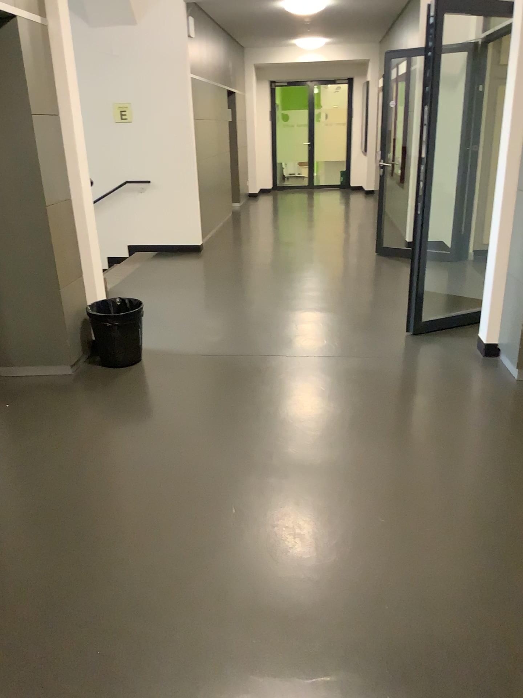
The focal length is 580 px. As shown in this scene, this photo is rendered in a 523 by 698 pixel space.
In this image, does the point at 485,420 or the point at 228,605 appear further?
the point at 485,420

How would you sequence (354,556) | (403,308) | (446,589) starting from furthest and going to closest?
(403,308)
(354,556)
(446,589)

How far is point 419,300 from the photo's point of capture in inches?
171

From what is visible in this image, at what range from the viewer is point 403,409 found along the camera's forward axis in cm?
322

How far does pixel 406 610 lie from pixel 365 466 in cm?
86

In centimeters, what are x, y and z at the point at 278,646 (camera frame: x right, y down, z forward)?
(5, 93, 177)

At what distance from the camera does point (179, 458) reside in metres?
2.82

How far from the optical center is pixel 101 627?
1.86 m

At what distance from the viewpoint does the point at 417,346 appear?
409cm

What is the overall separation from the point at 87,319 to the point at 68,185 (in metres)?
0.85

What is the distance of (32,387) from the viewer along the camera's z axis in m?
3.66

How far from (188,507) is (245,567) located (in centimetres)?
44

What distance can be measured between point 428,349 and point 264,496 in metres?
2.01

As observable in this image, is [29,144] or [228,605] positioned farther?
[29,144]

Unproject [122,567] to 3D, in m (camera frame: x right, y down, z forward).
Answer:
(-0.50, 0.82, 2.12)

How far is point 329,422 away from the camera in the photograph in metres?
3.11

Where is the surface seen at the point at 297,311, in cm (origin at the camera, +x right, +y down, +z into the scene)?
(31, -26, 494)

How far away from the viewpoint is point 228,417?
321cm

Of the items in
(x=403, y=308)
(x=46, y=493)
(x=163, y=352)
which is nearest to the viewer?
(x=46, y=493)

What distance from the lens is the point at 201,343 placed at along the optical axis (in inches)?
169

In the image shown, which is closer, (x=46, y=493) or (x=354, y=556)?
(x=354, y=556)

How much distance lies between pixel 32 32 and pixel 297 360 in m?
2.51

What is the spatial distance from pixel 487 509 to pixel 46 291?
2.77m
